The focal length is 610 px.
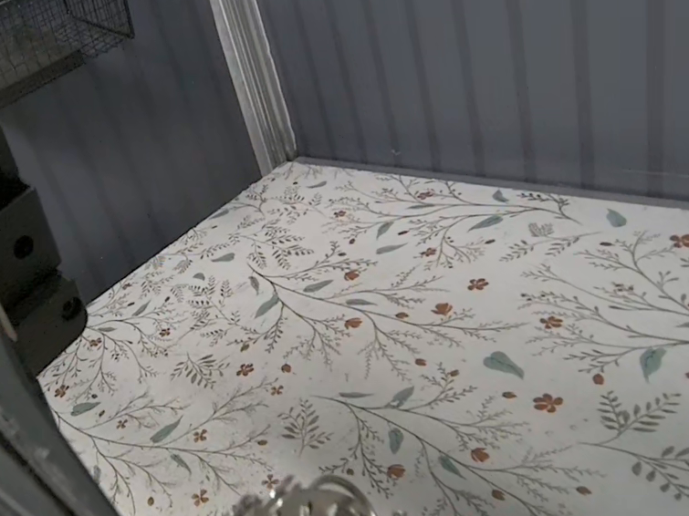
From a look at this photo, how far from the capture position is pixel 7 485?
0.09m

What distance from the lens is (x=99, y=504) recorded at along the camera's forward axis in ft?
0.31

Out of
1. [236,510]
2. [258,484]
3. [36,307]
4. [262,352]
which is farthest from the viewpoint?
[262,352]

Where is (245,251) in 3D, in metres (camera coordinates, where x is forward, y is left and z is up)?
(0.749, 0.123, 0.008)

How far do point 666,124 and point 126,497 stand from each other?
1.797 feet

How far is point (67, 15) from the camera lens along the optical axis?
0.69 meters

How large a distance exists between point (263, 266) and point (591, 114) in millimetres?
337

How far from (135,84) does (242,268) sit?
0.982 feet

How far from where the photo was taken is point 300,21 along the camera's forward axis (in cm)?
85.0

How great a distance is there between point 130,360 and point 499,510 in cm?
37.1

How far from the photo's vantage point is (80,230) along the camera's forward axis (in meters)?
0.78

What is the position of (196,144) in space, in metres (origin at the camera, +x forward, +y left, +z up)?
(0.895, 0.220, 0.158)

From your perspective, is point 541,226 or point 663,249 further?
point 541,226

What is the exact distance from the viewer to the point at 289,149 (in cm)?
98.8

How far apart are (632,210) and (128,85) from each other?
0.57 m

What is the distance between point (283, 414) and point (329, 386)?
4.5 cm

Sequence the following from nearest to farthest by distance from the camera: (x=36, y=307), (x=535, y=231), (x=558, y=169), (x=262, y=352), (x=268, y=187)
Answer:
(x=36, y=307) → (x=262, y=352) → (x=535, y=231) → (x=558, y=169) → (x=268, y=187)

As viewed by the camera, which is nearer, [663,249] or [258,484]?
[258,484]

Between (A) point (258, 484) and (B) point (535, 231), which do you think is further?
(B) point (535, 231)

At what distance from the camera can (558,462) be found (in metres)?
0.44

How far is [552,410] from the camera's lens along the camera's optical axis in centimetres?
46.9

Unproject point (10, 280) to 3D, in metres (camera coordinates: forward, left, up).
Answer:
(0.151, 0.090, -0.005)

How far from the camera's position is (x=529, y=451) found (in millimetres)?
446
